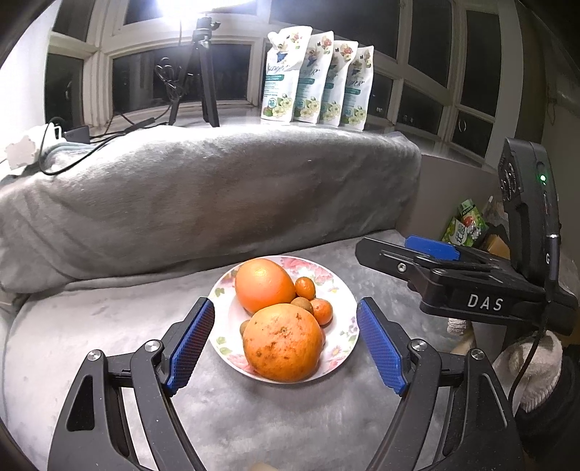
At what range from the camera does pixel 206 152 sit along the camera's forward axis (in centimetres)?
23.0

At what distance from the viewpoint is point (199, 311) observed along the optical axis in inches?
4.06

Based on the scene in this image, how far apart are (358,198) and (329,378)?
290 mm

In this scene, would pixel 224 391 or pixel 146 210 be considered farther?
pixel 146 210

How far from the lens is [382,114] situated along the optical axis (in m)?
1.166

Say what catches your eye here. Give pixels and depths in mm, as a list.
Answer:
- floral plate (341, 337): 232 mm
- grey blanket-covered cushion (218, 188): 255 mm
- tripod (203, 73): 257 mm
- green packet (466, 225): 564 mm

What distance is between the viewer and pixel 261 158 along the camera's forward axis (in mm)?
262

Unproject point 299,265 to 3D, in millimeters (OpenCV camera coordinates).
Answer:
(19, 35, 314)

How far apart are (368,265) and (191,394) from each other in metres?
0.215

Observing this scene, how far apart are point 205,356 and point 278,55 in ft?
1.792

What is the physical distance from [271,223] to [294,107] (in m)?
0.263

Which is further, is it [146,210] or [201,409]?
[146,210]

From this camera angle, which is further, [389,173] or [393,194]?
[393,194]

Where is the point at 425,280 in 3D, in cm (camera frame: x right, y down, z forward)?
(6.0, 1.7, 8.1)

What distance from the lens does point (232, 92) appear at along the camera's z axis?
0.842 m

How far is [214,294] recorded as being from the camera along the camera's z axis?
0.838ft

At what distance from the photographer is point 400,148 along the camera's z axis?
34.8cm

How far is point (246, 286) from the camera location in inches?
9.49
